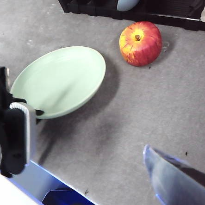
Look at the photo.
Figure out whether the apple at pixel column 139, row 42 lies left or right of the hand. Looks like right.
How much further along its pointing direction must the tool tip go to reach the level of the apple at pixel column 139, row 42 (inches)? Roughly 9.6in ahead of the tips.
